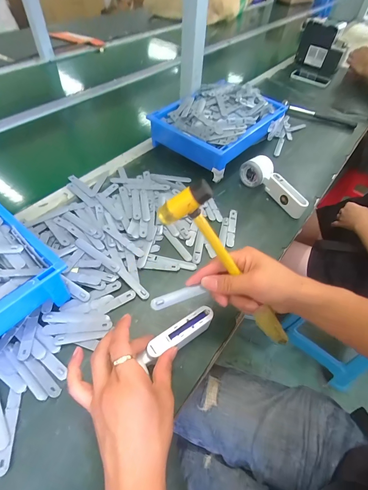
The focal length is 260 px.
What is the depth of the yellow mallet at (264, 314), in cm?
32.8
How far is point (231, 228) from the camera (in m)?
0.51
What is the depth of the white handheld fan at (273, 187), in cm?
56.5
